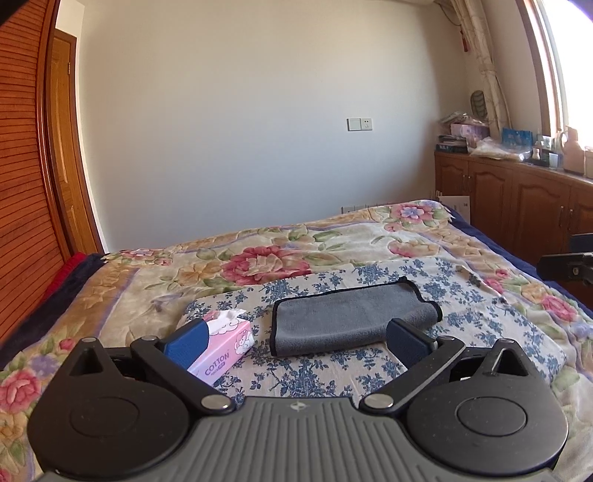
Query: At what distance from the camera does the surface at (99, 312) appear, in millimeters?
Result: 565 mm
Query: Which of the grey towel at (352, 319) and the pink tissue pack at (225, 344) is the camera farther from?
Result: the grey towel
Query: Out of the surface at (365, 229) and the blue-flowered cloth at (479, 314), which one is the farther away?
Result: the surface at (365, 229)
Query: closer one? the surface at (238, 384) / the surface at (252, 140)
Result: the surface at (238, 384)
